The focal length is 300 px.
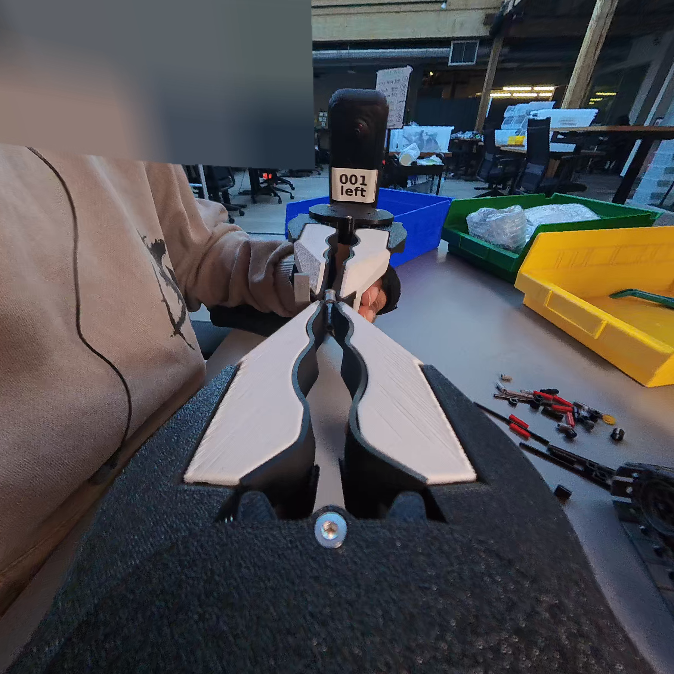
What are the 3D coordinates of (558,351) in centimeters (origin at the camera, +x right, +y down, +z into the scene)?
(26.3, 1.7, 36.0)

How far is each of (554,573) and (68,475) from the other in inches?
9.34

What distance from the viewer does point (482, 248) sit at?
1.767 ft

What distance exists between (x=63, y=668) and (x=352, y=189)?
0.290m

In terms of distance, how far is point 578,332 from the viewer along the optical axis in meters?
0.366

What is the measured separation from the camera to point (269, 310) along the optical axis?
0.393 meters

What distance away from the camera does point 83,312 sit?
195mm

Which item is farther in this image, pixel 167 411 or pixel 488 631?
pixel 167 411

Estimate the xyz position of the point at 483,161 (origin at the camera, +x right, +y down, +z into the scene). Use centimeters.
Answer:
(200.1, -239.0, 412.1)

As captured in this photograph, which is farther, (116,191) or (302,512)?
(116,191)

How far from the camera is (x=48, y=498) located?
0.170m

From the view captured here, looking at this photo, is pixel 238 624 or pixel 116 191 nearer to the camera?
pixel 238 624

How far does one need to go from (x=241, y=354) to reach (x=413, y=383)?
29.4 cm

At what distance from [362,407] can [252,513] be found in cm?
3.6

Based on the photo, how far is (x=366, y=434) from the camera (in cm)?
7.3

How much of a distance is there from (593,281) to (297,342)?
1.791 feet

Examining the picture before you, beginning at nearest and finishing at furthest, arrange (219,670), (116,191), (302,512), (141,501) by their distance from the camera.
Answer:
(219,670) → (141,501) → (302,512) → (116,191)

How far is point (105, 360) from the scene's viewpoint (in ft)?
0.666

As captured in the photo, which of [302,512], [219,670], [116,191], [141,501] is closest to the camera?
[219,670]

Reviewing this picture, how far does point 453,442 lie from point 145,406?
23.5 cm

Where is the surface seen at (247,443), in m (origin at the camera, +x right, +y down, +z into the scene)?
(-0.021, 0.025, 0.071)

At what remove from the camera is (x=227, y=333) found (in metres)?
0.422

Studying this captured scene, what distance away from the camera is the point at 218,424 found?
0.246 ft
